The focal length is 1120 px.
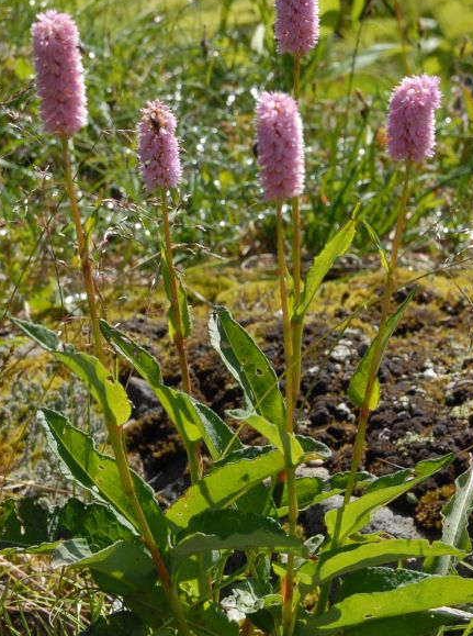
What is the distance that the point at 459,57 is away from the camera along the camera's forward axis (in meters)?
4.42

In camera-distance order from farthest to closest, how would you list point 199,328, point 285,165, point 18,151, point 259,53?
1. point 259,53
2. point 18,151
3. point 199,328
4. point 285,165

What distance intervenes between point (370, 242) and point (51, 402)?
127cm

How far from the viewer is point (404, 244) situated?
160 inches

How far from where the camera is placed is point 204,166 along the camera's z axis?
420 cm

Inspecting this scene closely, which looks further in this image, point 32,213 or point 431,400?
point 32,213

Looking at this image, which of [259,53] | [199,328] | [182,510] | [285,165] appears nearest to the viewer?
[285,165]

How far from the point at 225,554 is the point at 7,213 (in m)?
1.95

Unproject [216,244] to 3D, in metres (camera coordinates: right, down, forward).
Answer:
(-0.07, -0.26, 4.01)

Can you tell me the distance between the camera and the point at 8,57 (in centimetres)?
434

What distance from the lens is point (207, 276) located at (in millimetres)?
3837

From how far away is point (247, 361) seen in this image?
7.66ft

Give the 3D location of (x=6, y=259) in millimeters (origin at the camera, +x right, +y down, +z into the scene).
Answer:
(-778, -196, 3788)

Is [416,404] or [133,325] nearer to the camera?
[416,404]

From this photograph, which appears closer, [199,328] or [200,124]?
[199,328]

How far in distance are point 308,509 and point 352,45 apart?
3.94m

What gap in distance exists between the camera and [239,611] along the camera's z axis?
210cm

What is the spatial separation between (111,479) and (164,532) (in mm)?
149

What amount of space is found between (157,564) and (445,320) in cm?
161

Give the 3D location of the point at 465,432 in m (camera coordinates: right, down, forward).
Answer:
(0.56, 0.28, 2.73)

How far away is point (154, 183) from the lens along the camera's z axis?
1.86 metres

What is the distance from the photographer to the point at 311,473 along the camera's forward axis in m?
2.75

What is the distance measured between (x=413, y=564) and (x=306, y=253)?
1.68 meters
